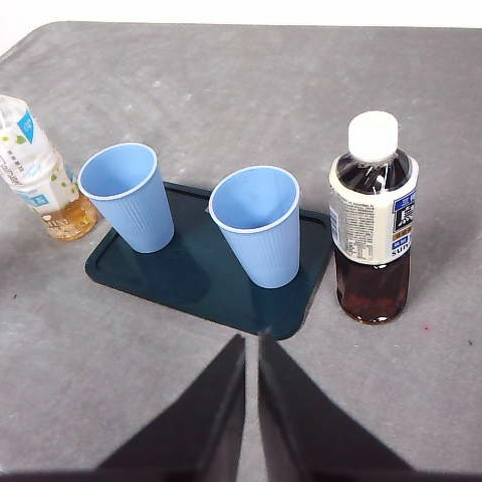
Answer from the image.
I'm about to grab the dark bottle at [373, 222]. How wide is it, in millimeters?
I'd say 60 mm.
